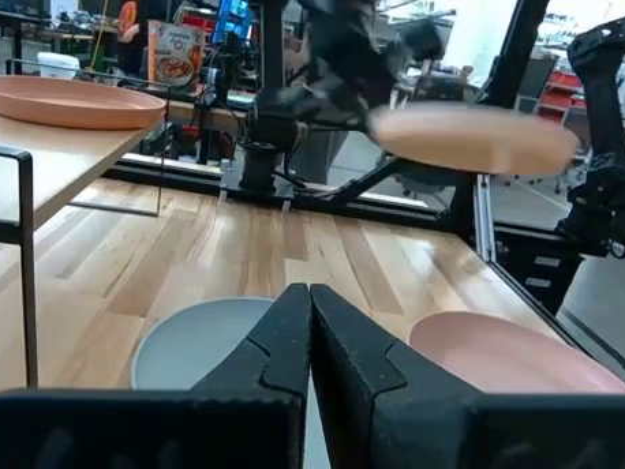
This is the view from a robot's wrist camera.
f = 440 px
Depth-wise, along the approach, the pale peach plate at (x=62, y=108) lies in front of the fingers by 13 inches.
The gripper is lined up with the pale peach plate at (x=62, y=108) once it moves 8 inches to the left and 1 inch up.
